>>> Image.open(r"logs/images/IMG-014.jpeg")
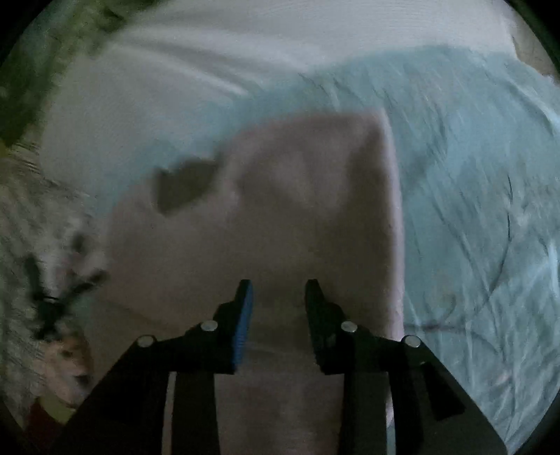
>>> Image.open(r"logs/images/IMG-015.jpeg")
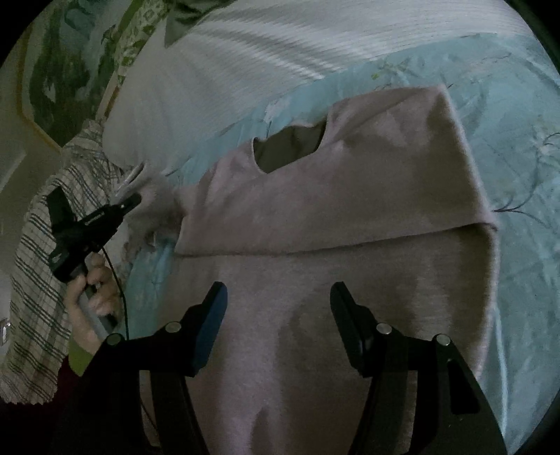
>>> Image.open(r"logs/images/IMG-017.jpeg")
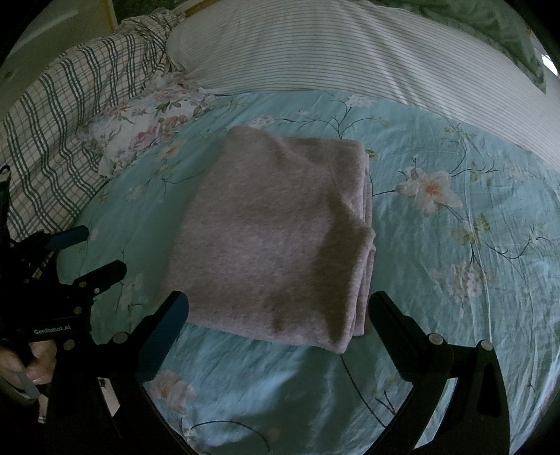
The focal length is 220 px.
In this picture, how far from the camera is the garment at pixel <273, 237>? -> Approximately 21.0 cm.
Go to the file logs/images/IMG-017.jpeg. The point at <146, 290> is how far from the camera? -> Approximately 22.5 cm.
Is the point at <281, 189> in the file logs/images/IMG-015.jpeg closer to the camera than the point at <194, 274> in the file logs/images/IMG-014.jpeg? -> No.
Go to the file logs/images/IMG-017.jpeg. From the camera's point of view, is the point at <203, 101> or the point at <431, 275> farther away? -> The point at <203, 101>.
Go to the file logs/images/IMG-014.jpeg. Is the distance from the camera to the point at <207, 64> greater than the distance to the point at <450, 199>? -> Yes.
